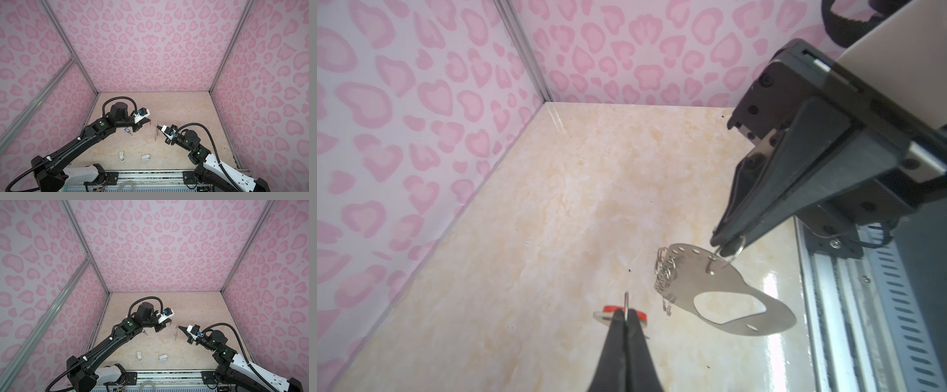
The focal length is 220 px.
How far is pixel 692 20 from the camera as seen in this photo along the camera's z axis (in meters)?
0.528

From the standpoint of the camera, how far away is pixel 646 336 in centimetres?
33.5

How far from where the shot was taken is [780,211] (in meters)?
0.101

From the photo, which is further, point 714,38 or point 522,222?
point 714,38

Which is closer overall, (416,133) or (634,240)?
(634,240)

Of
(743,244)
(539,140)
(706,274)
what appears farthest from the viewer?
(539,140)

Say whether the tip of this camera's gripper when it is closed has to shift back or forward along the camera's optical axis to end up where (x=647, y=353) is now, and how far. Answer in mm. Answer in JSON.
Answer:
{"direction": "back", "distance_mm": 25}

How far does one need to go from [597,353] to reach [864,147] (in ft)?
1.209

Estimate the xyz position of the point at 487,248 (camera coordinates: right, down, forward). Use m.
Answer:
(-0.292, 0.105, 0.472)

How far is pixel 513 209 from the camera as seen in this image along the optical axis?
51.8cm

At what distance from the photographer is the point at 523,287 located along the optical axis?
1.344 ft

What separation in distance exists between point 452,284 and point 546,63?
25.14 inches

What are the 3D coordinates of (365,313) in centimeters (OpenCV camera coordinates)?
(-49.5, 21.2, 42.1)

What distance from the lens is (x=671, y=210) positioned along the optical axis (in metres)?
0.446

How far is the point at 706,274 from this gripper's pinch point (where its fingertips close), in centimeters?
5.6

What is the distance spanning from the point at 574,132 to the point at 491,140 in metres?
0.233

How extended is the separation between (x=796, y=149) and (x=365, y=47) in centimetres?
63.9

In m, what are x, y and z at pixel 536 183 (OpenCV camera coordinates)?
(-0.219, -0.029, 0.555)

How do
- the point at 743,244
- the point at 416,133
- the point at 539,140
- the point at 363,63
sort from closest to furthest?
the point at 743,244 < the point at 363,63 < the point at 416,133 < the point at 539,140

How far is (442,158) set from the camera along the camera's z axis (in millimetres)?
515

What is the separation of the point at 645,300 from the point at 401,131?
22.22 inches

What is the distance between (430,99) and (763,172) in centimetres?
64.1

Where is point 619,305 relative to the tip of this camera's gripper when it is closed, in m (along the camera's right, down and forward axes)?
(-0.005, 0.117, 0.263)

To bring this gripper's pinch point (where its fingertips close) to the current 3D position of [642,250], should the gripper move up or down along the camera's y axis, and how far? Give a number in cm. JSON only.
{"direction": "down", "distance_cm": 4.4}

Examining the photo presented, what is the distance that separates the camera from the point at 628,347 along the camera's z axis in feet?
0.231

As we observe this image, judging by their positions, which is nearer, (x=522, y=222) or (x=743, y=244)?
(x=743, y=244)

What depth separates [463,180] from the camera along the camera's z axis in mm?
570
